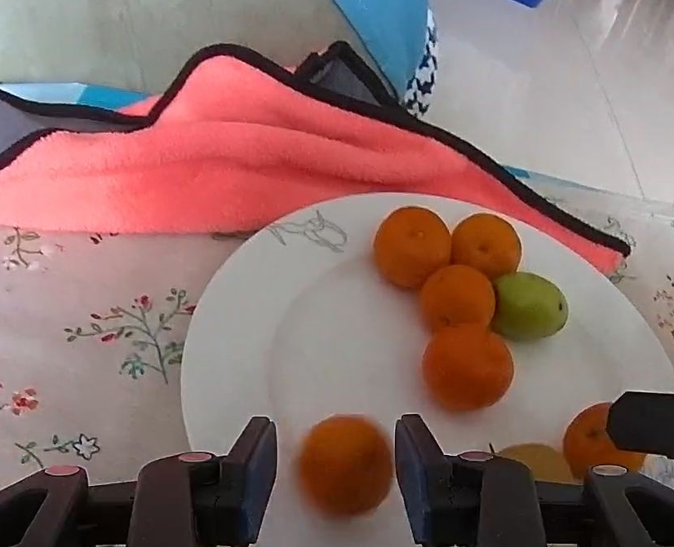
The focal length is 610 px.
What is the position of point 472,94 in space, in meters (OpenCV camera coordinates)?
(0.257, -0.342, 1.111)

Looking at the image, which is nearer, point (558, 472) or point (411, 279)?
point (558, 472)

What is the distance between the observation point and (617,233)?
33.1 centimetres

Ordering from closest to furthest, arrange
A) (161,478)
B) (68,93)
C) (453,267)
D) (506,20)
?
(161,478) → (453,267) → (68,93) → (506,20)

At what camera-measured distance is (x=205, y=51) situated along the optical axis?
0.283m

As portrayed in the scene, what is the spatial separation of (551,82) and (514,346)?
45.43 inches

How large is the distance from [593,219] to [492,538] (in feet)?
0.979

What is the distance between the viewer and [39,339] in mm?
214

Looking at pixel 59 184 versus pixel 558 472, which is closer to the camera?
pixel 558 472

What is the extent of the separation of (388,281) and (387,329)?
0.025m

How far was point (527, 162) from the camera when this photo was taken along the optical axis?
98.5 cm

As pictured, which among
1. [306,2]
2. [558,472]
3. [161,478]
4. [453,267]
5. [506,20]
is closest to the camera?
[161,478]

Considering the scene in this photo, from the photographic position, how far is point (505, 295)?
239 mm

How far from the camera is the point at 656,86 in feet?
4.614

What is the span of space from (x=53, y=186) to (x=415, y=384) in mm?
173

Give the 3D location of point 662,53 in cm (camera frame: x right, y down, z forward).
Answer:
(102.3, -69.8, 163.1)

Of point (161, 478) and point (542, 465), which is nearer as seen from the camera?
point (161, 478)

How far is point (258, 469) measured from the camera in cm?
11.4

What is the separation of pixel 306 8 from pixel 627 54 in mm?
1552

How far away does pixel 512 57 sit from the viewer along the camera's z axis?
1287mm

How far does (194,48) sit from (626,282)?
0.910ft

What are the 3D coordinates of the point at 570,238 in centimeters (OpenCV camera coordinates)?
(11.6, -1.8, 28.8)

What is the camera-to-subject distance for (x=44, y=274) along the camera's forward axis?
237mm
